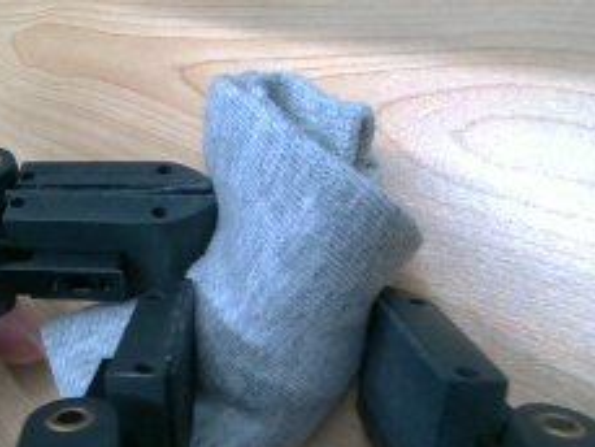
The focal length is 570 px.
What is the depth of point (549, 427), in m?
0.067
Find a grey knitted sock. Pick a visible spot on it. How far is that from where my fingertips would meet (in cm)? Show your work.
Where the fingertips would meet: pixel (277, 344), depth ≈ 11.2 cm
Grey knitted sock: pixel (315, 237), depth ≈ 7.9 cm
Forward = object depth - fingertip depth = 7.9 - 11.2 = -3.3 cm
Right of the fingertips ≈ 0.3 cm
Down from the fingertips ≈ -1.7 cm
Straight-line distance = sqrt(forward^2 + right^2 + down^2) = sqrt((-3.3)^2 + 0.3^2 + (-1.7)^2) = 3.7 cm
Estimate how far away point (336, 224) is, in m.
0.078
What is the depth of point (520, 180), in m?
0.109
